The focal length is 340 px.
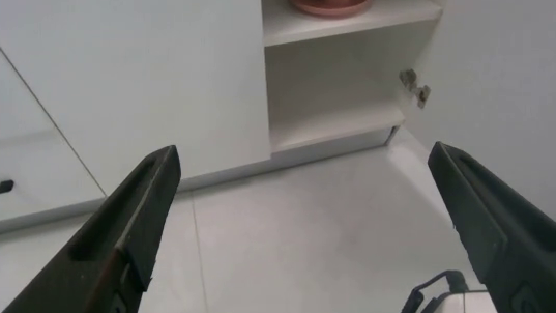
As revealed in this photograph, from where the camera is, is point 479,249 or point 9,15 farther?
point 9,15

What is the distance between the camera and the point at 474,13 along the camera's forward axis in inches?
24.15

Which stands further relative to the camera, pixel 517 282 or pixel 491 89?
pixel 491 89

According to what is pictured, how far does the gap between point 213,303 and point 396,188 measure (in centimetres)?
53.9

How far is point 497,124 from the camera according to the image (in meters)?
0.63

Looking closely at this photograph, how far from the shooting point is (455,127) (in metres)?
0.73

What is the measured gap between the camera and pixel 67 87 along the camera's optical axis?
556 millimetres

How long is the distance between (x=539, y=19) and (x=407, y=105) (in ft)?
1.20

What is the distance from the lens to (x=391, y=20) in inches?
26.27

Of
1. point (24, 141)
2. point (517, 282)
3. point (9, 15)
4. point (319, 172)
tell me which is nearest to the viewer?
point (517, 282)

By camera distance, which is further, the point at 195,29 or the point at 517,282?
the point at 195,29

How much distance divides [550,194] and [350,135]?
43.1 centimetres

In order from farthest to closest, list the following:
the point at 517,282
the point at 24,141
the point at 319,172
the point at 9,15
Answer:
the point at 319,172 > the point at 24,141 > the point at 9,15 > the point at 517,282

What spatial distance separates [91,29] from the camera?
503 mm

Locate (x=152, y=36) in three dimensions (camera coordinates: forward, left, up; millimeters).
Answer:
(535, 193, 185)

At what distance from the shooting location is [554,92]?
52.0cm

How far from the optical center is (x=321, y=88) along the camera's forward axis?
0.97 meters

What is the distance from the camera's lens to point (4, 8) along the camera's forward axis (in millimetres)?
457

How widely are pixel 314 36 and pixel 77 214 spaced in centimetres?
71.2

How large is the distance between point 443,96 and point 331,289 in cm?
48.6

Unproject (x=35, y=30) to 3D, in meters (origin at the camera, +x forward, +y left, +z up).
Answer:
(0.485, 0.339, 0.176)

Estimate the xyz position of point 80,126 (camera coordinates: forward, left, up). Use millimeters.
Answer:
(616, 355, 53)

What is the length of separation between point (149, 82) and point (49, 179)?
1.031ft
